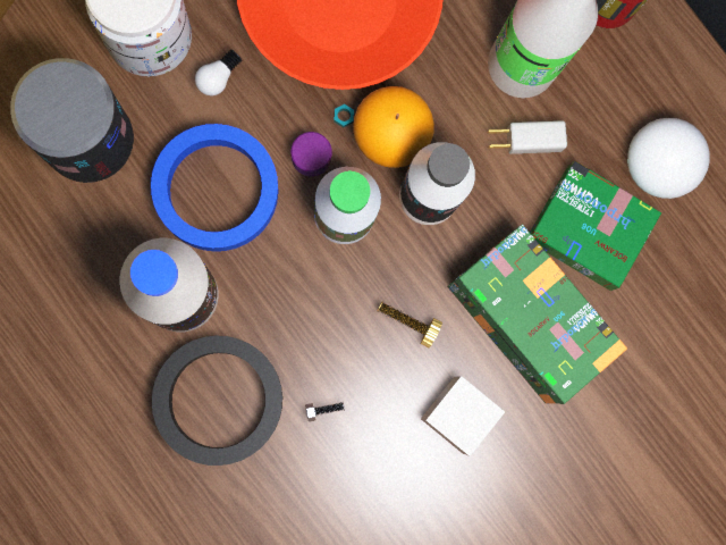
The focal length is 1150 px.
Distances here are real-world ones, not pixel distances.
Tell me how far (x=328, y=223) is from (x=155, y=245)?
0.138 m

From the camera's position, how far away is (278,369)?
0.941 m

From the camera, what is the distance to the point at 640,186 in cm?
94.4

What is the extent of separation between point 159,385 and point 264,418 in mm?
87

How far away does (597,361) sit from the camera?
2.895ft

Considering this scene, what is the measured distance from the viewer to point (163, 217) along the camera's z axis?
0.925m

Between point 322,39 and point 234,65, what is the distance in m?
0.079

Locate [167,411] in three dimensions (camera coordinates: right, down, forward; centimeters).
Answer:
(-15.4, 11.0, 90.9)

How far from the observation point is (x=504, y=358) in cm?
95.2

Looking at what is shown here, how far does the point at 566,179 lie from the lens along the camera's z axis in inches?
37.02

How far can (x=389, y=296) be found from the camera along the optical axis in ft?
3.124

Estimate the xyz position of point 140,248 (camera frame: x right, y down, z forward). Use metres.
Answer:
(-0.157, -0.017, 0.815)

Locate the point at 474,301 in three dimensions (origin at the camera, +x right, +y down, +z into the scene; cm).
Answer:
(8.8, 2.3, 89.5)

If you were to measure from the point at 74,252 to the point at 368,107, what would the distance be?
26.7 centimetres

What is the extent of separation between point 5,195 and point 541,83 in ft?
1.467

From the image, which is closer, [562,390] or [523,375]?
[562,390]

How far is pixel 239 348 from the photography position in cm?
91.7

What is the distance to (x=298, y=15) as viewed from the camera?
0.969 m

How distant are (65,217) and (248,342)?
18.1 cm
